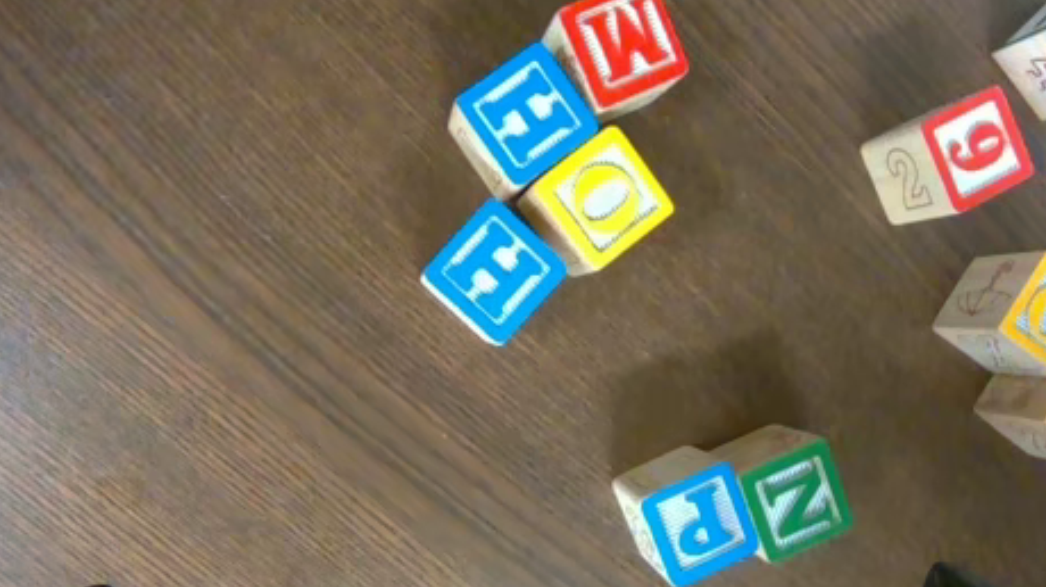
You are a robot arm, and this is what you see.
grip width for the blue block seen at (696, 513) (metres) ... 0.029
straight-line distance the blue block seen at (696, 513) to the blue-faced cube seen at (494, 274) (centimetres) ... 9.1
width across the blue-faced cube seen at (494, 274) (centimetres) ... 3.0
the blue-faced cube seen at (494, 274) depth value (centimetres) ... 20.5
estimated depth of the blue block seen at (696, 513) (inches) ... 8.5
